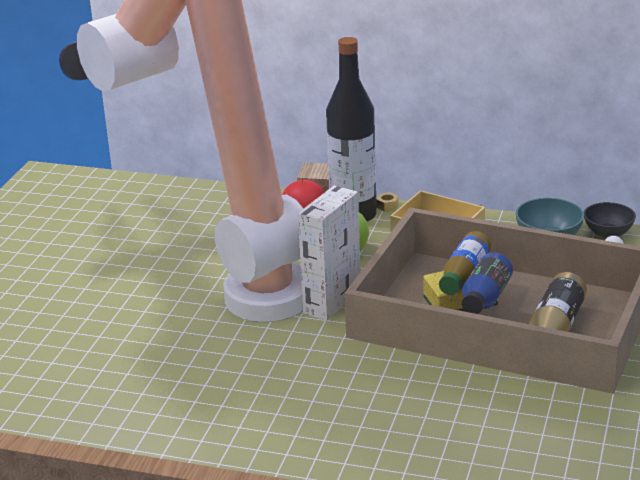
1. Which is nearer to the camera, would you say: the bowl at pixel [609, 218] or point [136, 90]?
bowl at pixel [609, 218]
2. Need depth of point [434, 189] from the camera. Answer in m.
2.68
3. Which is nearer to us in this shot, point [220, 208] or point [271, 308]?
point [271, 308]
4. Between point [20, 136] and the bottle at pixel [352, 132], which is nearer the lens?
bottle at pixel [352, 132]
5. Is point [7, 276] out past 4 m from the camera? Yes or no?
no
